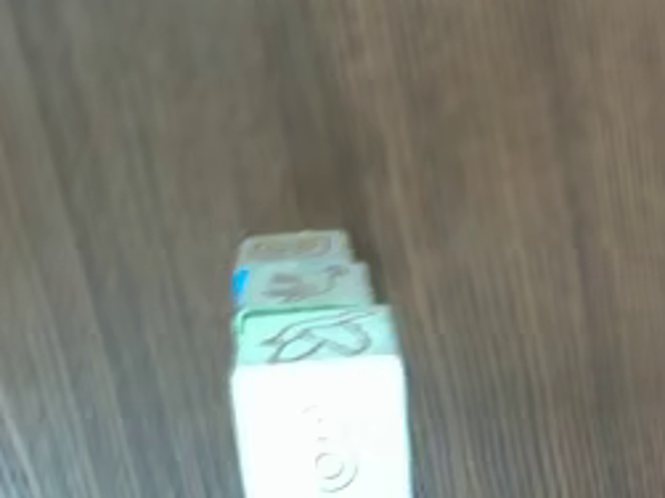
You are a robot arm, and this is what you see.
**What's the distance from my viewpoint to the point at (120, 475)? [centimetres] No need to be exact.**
26

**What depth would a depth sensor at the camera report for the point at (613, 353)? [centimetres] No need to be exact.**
25

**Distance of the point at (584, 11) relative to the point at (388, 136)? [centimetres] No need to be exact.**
6

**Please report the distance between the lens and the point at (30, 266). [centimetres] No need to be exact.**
24

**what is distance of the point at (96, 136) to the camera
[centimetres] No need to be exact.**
23

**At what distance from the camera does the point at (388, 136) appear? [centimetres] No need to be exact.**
23

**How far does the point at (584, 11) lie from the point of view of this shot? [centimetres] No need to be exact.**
22

